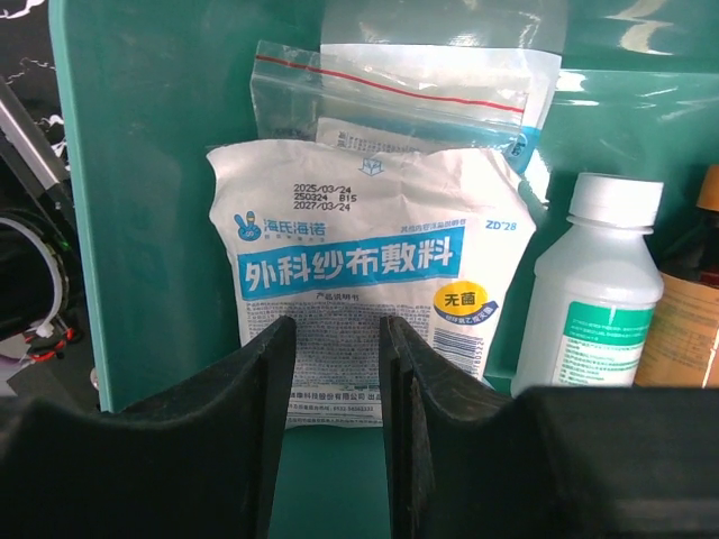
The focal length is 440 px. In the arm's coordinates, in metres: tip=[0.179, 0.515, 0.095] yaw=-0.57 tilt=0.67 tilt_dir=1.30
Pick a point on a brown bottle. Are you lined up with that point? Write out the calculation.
Brown bottle: pixel (682, 339)
Going straight down, the gripper lands at: (336, 323)
Offset right in the picture ≈ 0.123 m
Offset up in the picture ≈ -0.010 m
Picture right, in the arm's axes = (cos(yaw), sin(yaw)) = (cos(-0.57), sin(-0.57)) = (0.842, -0.540)
Picture up, in the arm's axes = (-sin(yaw), cos(yaw)) = (0.540, 0.842)
Move = offset right × picture right + offset up × picture up = 0.123 × (0.842, -0.540) + (-0.010) × (0.540, 0.842) = (0.098, -0.075) m
New position = tip + move = (0.179, 0.515) + (0.098, -0.075) = (0.277, 0.440) m
Distance to move = √(0.098² + (-0.075)²) = 0.123 m
Lined up (within 0.02 m)? 0.123 ≥ 0.02, so no
